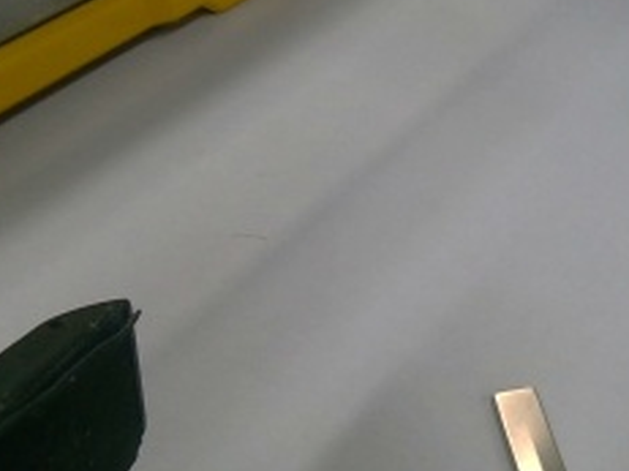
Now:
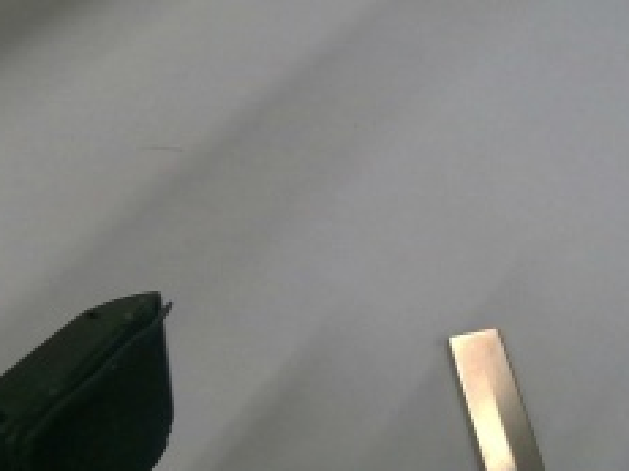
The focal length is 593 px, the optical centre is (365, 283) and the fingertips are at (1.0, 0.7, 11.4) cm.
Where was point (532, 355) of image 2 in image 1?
[563, 409]
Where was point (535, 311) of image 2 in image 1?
[565, 373]
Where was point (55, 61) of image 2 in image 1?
[156, 163]
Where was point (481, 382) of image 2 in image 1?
[522, 431]
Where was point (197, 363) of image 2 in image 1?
[281, 418]
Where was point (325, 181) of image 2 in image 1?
[385, 263]
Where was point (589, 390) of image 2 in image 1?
[613, 438]
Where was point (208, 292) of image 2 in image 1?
[287, 360]
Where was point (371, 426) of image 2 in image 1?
[430, 467]
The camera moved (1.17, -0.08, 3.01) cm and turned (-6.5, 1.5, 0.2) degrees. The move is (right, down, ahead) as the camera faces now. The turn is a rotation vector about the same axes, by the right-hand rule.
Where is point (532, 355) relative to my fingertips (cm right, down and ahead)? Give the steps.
Same point in image 1: (563, 409)
Lens distortion: small
Without the rotation = (563, 409) rotated by (6.5, -1.5, -0.2) degrees = (543, 339)
Disparity in y = 339 - 355 = -16 px
Pixels from centre = 339 - 283 = 56 px
Depth = (focal length × move down - pixels from centre × move ahead) / disparity = (593 × (-0.08) - 56 × 3.01) / (-16) = (-47.44 - 168.56) / (-16) = -216 / (-16) = 13.5 cm
Right of the camera = (x - centre x) × depth / focal length = (532 - 365) × 13.5 / 593 = 3.8 cm
Down from the camera = (y - centre y) × depth / focal length = (355 - 283) × 13.5 / 593 = 1.6 cm
Offset = (right, down, depth) - fingertips = (3.8, 1.6, 13.5) - (1.0, 0.7, 11.4) = (2.8, 0.9, 2.1) cm
Between the fingers? no
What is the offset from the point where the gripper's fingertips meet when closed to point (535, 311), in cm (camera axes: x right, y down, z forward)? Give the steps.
Same point in image 1: (565, 373)
Lens distortion: small
Without the rotation = (565, 373) rotated by (6.5, -1.5, -0.2) degrees = (546, 304)
Disparity in x = 546 - 535 = 11 px
Pixels from centre = 546 - 365 = 181 px
Depth = (focal length × move right - pixels from centre × move ahead) / disparity = (593 × 1.17 - 181 × 3.01) / 11 = (693.81 - 544.81) / 11 = 149 / 11 = 13.5 cm
Right of the camera = (x - centre x) × depth / focal length = (535 - 365) × 13.5 / 593 = 3.9 cm
Down from the camera = (y - centre y) × depth / focal length = (311 - 283) × 13.5 / 593 = 0.6 cm
Offset = (right, down, depth) - fingertips = (3.9, 0.6, 13.5) - (1.0, 0.7, 11.4) = (2.9, -0.1, 2.1) cm
Between the fingers? no
